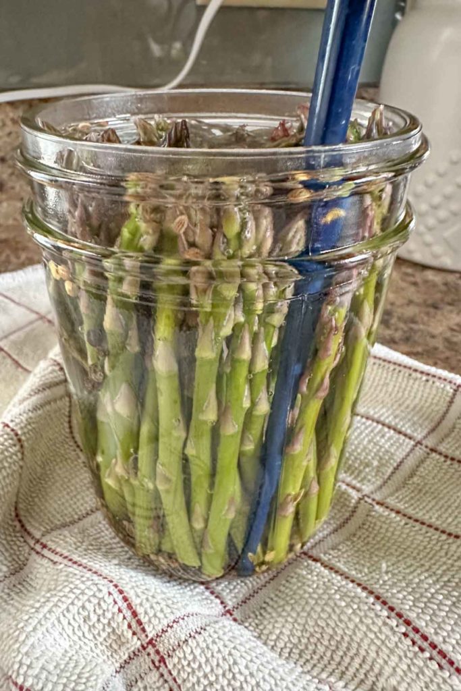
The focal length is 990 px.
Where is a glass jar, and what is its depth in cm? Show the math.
Pixel: (215, 314)
Endpoints: (208, 90), (223, 573)
Size in the image = sqrt((223 - 208)^2 + (573 - 90)^2) = 483 px
Physical size ≈ 12.1 cm
Depth = focal length * physical size / size in the image = 990 * 12.1 / 483 = 24.8 cm
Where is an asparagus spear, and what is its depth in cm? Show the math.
Pixel: (170, 407)
Endpoints: (167, 220), (186, 565)
Size in the image = sqrt((186 - 167)^2 + (565 - 220)^2) = 346 px
Physical size ≈ 8.7 cm
Depth = focal length * physical size / size in the image = 990 * 8.7 / 346 = 24.9 cm
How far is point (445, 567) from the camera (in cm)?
28.9
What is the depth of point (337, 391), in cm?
27.0
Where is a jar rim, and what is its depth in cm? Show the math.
Pixel: (210, 161)
Endpoints: (22, 133), (426, 142)
Size in the image = sqrt((426 - 22)^2 + (142 - 133)^2) = 404 px
Physical size ≈ 9.8 cm
Depth = focal length * physical size / size in the image = 990 * 9.8 / 404 = 24.0 cm
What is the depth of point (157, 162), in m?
0.226
